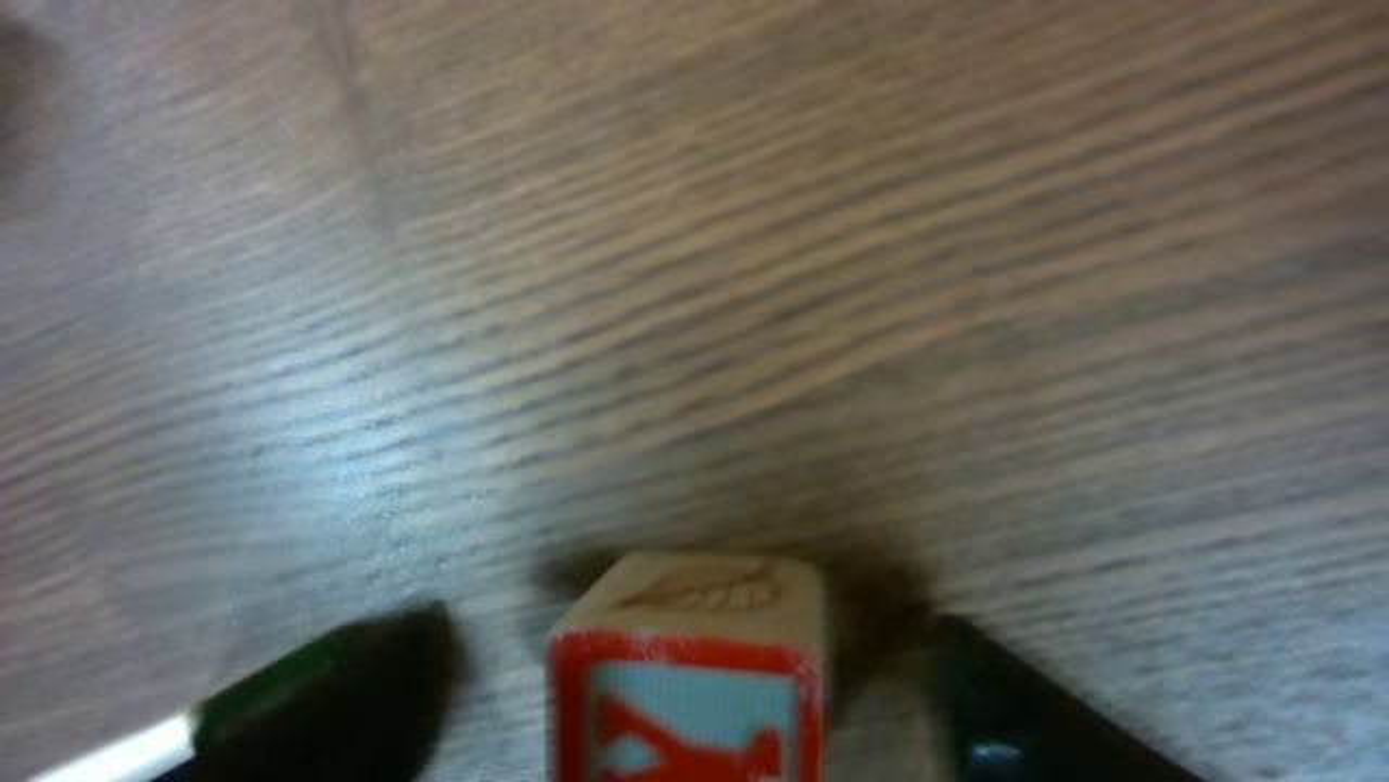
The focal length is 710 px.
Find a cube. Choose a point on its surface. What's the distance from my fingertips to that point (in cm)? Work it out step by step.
Where the fingertips would meet: at (686, 648), depth ≈ 9.5 cm
Cube: at (686, 644), depth ≈ 7.4 cm
Forward = object depth − fingertip depth = 7.4 − 9.5 = -2.1 cm
Right of the fingertips ≈ 0.0 cm
Down from the fingertips ≈ -0.8 cm
Straight-line distance = √(forward² + right² + down²) = √((-2.1)² + 0.0² + (-0.8)²) = 2.2 cm
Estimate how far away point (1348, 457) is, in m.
0.087
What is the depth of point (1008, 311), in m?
0.094
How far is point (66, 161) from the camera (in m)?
0.122
